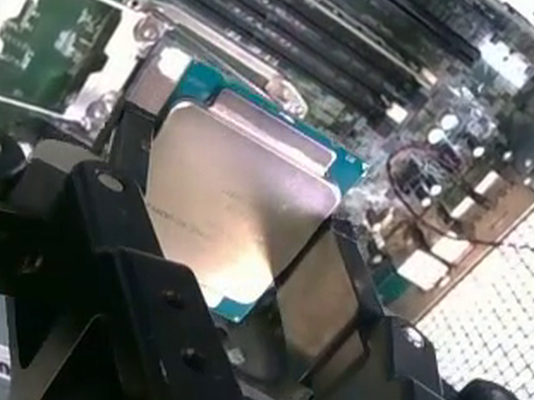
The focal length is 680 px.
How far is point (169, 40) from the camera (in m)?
0.313
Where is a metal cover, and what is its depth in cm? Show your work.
Pixel: (236, 208)
Endpoints: (152, 145), (290, 259)
Apparent span = √((290 - 152)² + (259 - 145)²) = 179 px
Real span ≈ 4.0 cm
Distance = focal length · real span / apparent span = 680 · 4.0 / 179 = 15.2 cm
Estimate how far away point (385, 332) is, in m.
0.117
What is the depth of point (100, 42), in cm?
31.4
